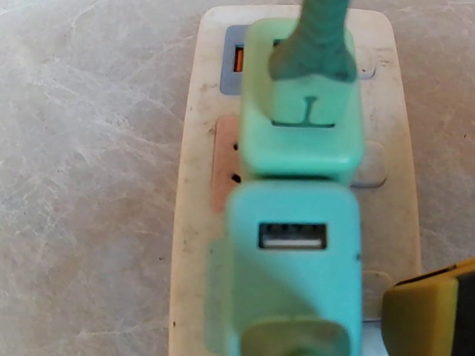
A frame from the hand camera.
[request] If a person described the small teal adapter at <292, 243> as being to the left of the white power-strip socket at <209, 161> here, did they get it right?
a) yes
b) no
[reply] b
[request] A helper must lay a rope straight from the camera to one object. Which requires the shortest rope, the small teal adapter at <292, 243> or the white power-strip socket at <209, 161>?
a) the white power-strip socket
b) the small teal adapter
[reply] b
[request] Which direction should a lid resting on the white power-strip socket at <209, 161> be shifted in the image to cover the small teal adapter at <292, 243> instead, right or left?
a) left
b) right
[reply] b
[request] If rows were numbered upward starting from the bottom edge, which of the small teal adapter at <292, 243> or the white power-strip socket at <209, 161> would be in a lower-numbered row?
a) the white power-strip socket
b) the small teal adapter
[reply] b
